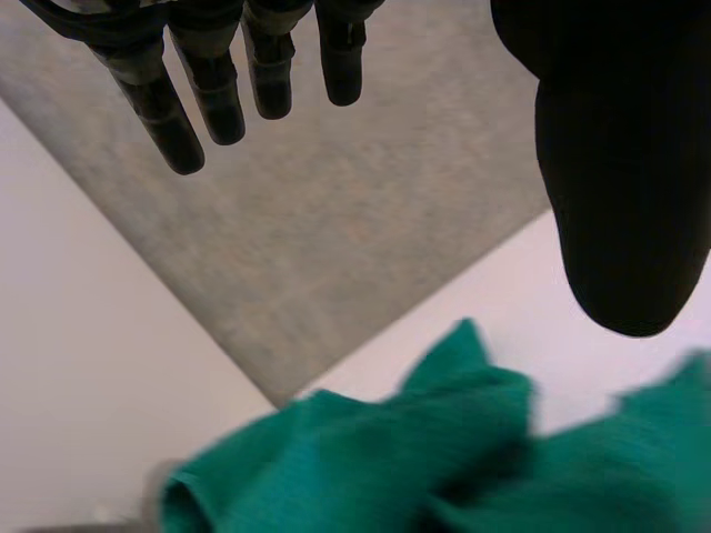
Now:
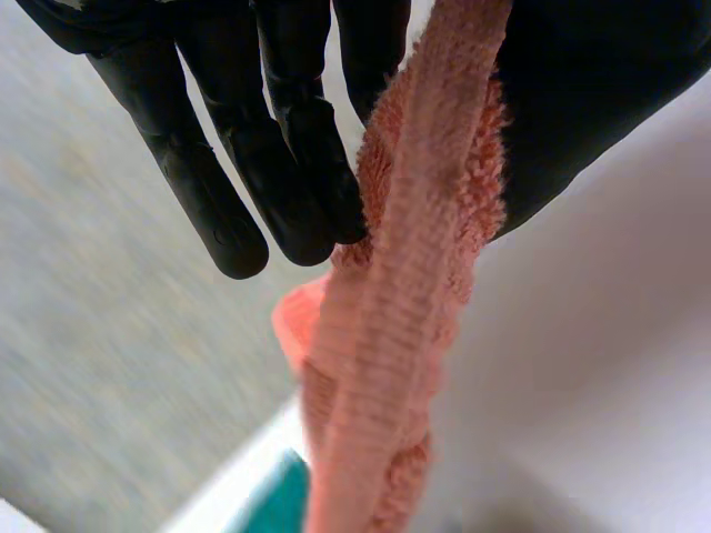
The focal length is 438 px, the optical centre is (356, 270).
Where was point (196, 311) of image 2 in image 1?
[363, 196]
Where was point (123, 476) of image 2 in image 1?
[288, 331]
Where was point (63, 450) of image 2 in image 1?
[245, 299]
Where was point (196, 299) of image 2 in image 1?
[364, 185]
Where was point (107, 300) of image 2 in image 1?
[290, 176]
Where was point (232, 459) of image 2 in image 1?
[376, 334]
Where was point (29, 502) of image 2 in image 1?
[218, 335]
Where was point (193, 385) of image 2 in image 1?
[352, 263]
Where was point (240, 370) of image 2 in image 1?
[394, 256]
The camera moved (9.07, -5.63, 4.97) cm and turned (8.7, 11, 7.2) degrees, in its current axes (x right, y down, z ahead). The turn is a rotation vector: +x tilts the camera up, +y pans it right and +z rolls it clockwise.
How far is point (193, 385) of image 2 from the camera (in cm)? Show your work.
Same point in image 1: (352, 263)
Lens distortion: small
With the camera's turn undone = (352, 263) rotated by (-8.7, -11, -7.2) degrees = (270, 336)
Parallax in x = 270 − 193 = 77 px
Pixels from centre = 270 − 356 = -86 px
Depth = (focal length × move right − pixels from centre × move ahead) / parallax = (438 × 9.07 − (-86) × 4.97) / 77 = (3972.66 − (-427.42)) / 77 = 4400.08 / 77 = 57.1 cm
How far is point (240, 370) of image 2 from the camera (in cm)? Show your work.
Same point in image 1: (394, 256)
Lens distortion: small
With the camera's turn undone = (394, 256) rotated by (-8.7, -11, -7.2) degrees = (312, 323)
Parallax in x = 312 − 240 = 72 px
Pixels from centre = 312 − 356 = -44 px
Depth = (focal length × move right − pixels from centre × move ahead) / parallax = (438 × 9.07 − (-44) × 4.97) / 72 = (3972.66 − (-218.68)) / 72 = 4191.34 / 72 = 58.2 cm
